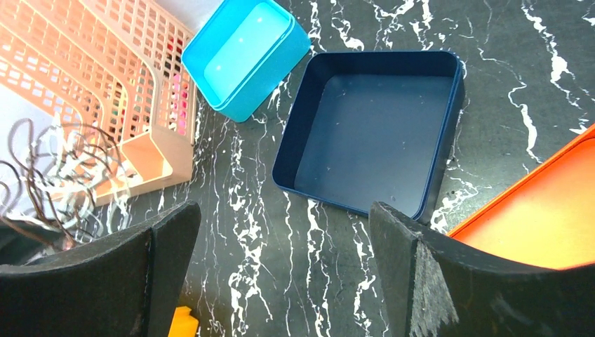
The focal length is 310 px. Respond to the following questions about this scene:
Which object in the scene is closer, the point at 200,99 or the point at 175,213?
the point at 175,213

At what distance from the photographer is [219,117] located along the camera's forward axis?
0.546 meters

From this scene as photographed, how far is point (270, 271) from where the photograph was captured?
41.2 cm

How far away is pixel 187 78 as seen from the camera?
1.946 feet

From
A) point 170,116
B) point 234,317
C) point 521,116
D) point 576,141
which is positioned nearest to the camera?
point 576,141

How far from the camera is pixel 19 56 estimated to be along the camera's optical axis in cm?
58.1

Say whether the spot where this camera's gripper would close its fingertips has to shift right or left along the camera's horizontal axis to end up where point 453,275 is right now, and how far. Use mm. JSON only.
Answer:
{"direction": "right", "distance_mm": 45}

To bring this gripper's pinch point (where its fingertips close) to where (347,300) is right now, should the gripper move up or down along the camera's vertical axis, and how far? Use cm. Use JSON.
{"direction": "down", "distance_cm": 13.1}

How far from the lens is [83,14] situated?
0.516 m

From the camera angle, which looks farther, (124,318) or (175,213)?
(175,213)

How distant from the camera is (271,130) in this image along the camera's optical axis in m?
0.474

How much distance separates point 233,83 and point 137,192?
0.946ft

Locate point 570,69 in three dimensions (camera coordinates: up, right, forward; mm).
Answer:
(100, 267, 295)

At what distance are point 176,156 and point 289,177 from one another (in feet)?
0.755

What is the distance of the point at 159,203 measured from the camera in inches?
22.54

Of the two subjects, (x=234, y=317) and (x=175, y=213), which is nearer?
(x=175, y=213)

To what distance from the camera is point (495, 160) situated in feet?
1.012

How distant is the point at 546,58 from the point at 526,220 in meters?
0.169

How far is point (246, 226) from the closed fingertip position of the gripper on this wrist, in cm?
31.7

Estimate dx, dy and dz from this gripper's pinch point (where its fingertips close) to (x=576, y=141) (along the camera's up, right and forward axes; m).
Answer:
(0.041, 0.224, 0.085)

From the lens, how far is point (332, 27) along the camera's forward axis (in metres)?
0.464

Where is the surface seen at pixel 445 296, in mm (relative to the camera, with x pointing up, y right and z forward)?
(-31, 37, 75)

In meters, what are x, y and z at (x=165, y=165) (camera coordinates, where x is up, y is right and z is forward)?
(0.012, -0.256, 0.588)

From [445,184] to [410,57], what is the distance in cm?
14.6

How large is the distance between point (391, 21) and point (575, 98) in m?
0.231

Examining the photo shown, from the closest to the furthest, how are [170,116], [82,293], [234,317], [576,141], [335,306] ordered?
1. [82,293]
2. [576,141]
3. [335,306]
4. [234,317]
5. [170,116]

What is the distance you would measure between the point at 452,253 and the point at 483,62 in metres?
0.339
